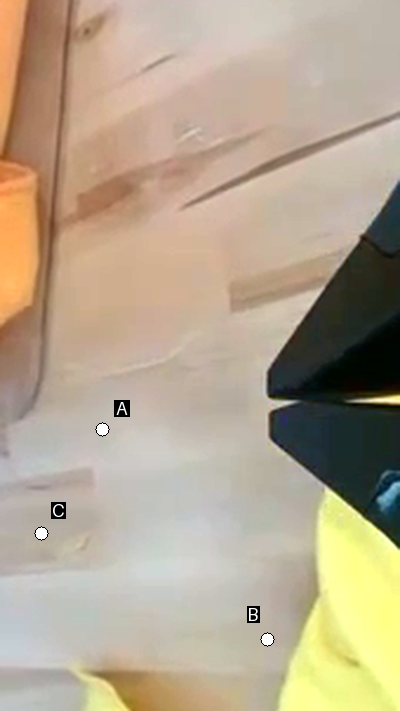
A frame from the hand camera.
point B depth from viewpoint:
26.8 centimeters
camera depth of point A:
31.7 centimeters
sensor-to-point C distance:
33.6 centimeters
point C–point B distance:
12.0 centimeters
